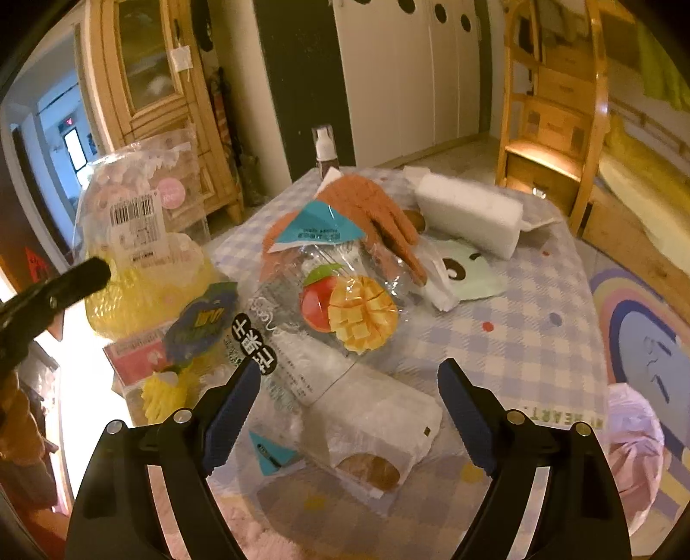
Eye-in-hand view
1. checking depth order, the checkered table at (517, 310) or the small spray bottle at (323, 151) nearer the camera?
The checkered table.
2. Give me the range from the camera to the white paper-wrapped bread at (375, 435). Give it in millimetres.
145 mm.
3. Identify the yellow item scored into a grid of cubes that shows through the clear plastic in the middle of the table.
It looks like a cut mango half.
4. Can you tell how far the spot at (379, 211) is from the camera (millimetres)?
181 mm.
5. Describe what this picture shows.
A gripper's black jaws reach toward a cluttered table with a checked cloth, holding plastic packages, an orange fabric item and a white block, in a room with wooden furniture and a bunk bed.
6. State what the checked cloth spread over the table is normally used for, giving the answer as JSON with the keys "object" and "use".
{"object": "tablecloth", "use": "covering and protecting a table"}
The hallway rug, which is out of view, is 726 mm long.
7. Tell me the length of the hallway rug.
The hallway rug is 726 mm long.
